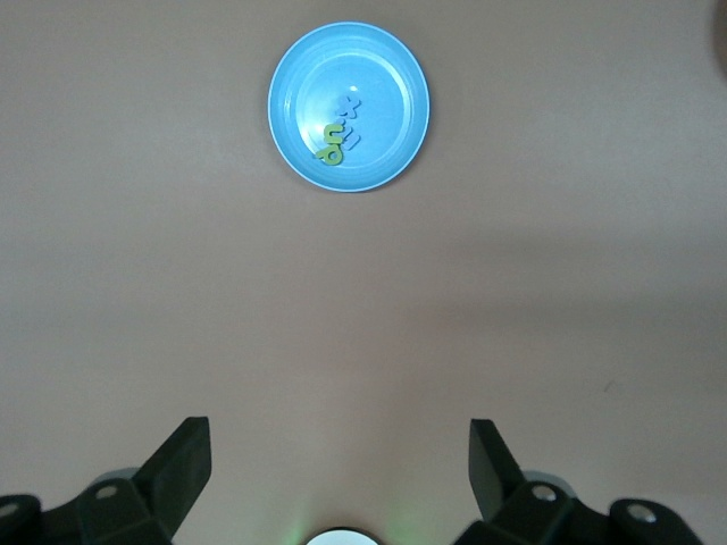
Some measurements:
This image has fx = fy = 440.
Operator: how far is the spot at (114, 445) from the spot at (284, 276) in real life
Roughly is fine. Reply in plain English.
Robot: The distance is about 38 cm.
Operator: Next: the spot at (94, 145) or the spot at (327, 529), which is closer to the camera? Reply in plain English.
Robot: the spot at (94, 145)
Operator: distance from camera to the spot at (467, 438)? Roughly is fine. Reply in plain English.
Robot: Somewhere near 65 cm.
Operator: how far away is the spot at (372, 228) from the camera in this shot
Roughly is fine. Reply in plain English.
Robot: About 59 cm from the camera.
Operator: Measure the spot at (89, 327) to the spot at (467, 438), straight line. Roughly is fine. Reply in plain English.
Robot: approx 58 cm
